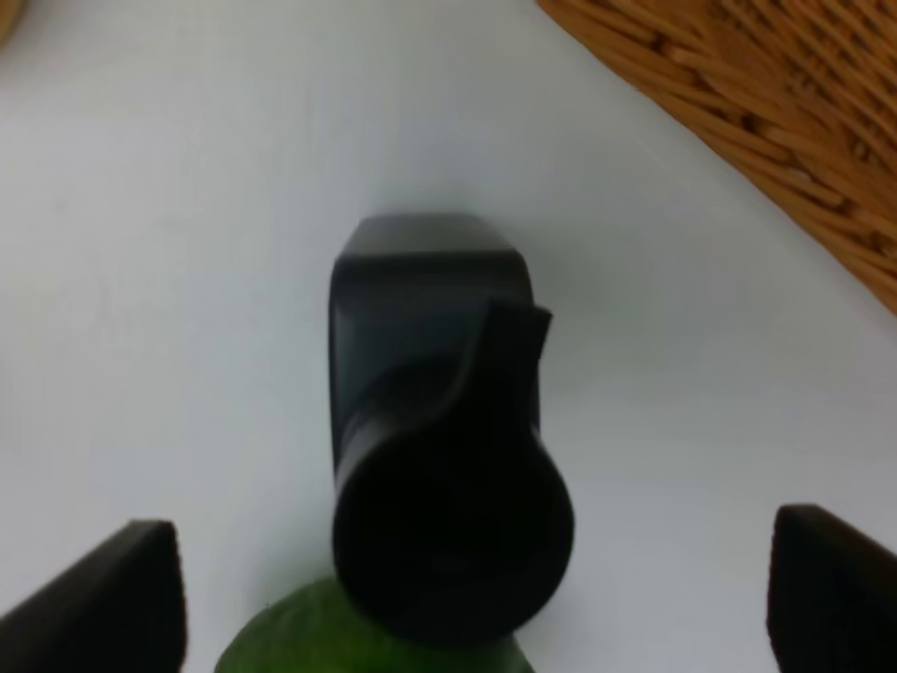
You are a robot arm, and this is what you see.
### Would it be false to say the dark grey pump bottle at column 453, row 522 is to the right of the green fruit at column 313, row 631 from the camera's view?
no

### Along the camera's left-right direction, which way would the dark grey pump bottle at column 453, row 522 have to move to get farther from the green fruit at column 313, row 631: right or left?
right

